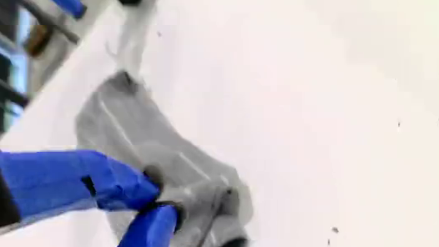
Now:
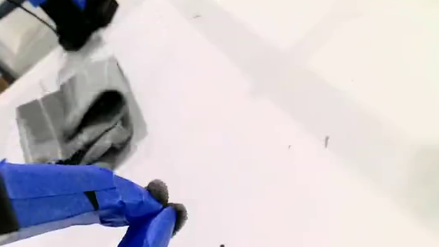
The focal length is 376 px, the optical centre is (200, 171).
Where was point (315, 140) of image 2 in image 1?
[430, 117]
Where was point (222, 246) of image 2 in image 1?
[334, 229]
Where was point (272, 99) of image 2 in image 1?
[373, 68]
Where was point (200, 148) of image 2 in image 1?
[294, 123]
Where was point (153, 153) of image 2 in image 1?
[242, 127]
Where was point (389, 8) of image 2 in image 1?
out of view
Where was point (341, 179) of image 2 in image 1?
out of view
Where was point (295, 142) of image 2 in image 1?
[406, 118]
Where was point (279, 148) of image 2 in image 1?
[387, 125]
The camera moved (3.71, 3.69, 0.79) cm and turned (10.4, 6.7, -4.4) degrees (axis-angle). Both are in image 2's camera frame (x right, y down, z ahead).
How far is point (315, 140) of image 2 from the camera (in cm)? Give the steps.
Same point in image 1: (430, 117)
Lens distortion: small
Corrected for the turn = (430, 117) rotated by (-10.4, -6.7, 4.4) degrees = (373, 202)
Shift in y = 202 − 140 = 62 px
Pixels from centre = 202 − 171 = 31 px
Depth = (focal length × move down − pixels from centre × move ahead) / shift = (376 × 3.69 − 31 × 0.79) / 62 = (1387.44 − 24.49) / 62 = 1362.95 / 62 = 22.0 cm
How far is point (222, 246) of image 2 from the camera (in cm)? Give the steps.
Same point in image 1: (334, 229)
Lens distortion: small
Corrected for the turn = (334, 229) rotated by (-10.4, -6.7, 4.4) degrees = (284, 307)
Shift in x = 284 − 222 = 62 px
Pixels from centre = 284 − 200 = 84 px
Depth = (focal length × move right − pixels from centre × move ahead) / shift = (376 × 3.71 − 84 × 0.79) / 62 = (1394.96 − 66.36) / 62 = 1328.6 / 62 = 21.4 cm
